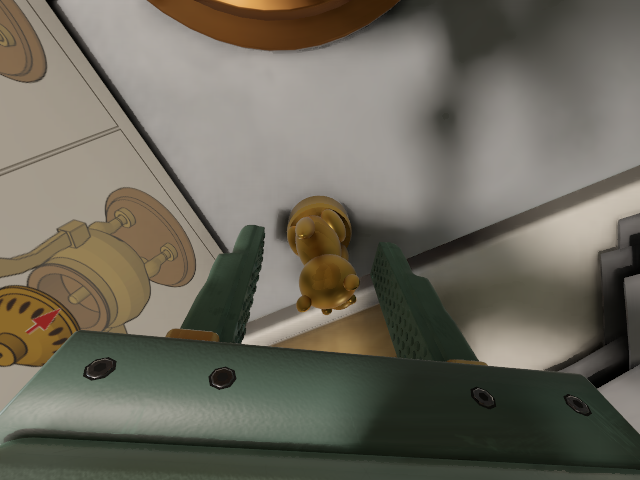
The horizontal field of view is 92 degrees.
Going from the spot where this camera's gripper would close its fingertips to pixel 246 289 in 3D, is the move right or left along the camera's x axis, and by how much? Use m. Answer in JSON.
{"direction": "left", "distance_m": 0.024}

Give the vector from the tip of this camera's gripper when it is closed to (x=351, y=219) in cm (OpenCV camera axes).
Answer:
(1.9, -1.8, 2.9)

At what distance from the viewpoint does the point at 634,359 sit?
0.692 feet

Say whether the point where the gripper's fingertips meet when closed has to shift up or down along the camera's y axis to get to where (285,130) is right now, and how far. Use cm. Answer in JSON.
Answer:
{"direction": "up", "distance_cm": 6.2}

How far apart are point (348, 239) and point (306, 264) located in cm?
4.1

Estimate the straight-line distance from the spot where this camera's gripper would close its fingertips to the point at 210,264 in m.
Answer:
0.066

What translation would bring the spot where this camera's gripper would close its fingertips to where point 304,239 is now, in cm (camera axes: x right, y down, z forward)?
(-0.7, -0.6, -1.7)

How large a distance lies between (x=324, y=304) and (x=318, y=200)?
0.204ft

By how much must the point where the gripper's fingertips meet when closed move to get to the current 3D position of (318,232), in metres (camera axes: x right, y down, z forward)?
(-0.001, -0.009, -0.007)

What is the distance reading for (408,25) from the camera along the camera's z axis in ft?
0.460

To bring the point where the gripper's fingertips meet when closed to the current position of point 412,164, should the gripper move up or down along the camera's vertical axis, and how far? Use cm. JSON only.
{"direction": "up", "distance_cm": 4.7}

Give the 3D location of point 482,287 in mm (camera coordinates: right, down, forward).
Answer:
(110, 32, 208)

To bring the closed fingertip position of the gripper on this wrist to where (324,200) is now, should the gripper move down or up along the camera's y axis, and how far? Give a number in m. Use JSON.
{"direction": "up", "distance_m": 0.027}

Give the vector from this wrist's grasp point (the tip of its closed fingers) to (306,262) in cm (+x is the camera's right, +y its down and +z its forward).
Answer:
(-0.6, 0.5, -1.0)

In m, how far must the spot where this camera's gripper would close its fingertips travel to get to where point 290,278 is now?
0.054

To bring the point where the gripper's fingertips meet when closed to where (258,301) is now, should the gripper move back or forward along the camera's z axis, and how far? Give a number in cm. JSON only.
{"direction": "forward", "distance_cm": 5.4}

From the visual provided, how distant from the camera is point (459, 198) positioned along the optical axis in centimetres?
17.9

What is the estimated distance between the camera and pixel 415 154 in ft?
0.546

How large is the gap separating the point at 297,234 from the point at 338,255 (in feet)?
0.076

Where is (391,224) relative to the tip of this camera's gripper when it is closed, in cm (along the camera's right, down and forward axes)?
(4.3, -1.5, 3.2)
